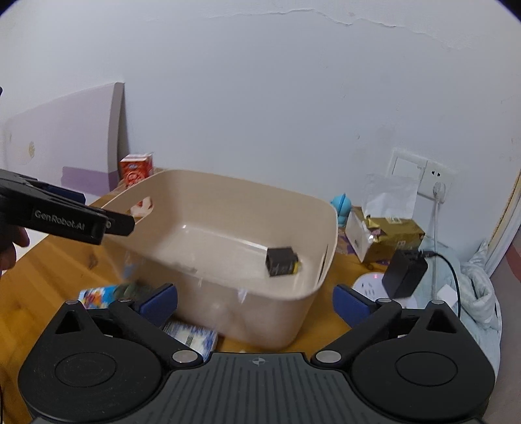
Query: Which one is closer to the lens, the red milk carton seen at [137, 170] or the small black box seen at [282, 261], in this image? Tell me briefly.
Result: The closer one is the small black box.
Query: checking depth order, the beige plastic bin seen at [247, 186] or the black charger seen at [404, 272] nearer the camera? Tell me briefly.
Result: Going with the black charger.
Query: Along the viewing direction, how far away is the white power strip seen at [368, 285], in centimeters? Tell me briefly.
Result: Maybe 32 cm.
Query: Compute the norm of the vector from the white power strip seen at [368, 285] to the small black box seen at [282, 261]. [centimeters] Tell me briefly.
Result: Somewhere around 13 cm.
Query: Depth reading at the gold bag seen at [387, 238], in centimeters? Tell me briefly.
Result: The camera is 37 cm from the gold bag seen at [387, 238].
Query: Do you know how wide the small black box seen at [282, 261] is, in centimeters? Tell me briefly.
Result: Best guess: 5 cm.
